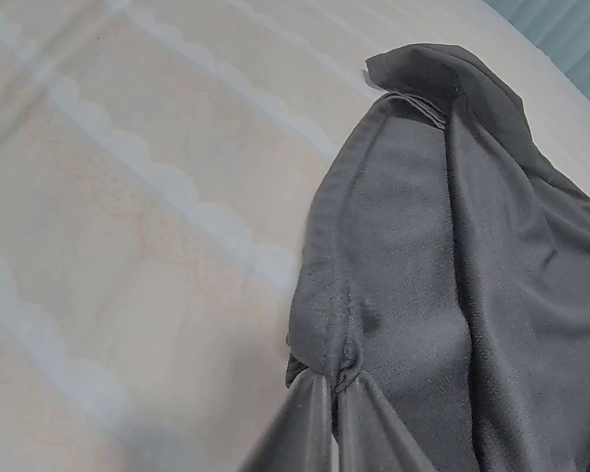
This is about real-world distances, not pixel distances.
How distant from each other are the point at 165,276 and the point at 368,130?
5.29 inches

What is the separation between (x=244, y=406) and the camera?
98 mm

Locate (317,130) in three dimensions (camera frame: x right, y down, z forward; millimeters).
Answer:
(12, -60, 165)

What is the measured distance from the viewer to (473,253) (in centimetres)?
14.3

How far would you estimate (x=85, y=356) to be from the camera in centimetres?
8.9

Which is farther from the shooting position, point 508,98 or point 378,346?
point 508,98

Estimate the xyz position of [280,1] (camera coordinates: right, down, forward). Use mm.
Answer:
(-18, -206, 225)

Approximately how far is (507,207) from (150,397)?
0.223 m

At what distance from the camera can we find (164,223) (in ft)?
0.385

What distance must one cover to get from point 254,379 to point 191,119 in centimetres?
12.0

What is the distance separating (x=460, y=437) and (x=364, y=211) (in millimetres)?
116

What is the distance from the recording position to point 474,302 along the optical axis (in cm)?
12.9

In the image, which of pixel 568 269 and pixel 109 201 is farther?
pixel 568 269

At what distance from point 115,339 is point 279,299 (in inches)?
2.41

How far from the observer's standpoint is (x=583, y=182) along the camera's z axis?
0.963 feet

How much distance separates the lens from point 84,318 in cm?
9.4

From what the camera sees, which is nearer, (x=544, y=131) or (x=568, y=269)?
(x=568, y=269)

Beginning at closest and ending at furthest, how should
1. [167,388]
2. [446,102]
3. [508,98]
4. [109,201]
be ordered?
[167,388] → [109,201] → [508,98] → [446,102]

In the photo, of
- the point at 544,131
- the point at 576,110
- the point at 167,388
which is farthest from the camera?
the point at 576,110

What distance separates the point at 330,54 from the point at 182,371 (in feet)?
0.739

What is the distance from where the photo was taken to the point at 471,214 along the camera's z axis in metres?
0.156

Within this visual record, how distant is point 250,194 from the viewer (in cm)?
13.5

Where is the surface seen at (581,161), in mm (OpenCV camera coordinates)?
(435, -111, 331)
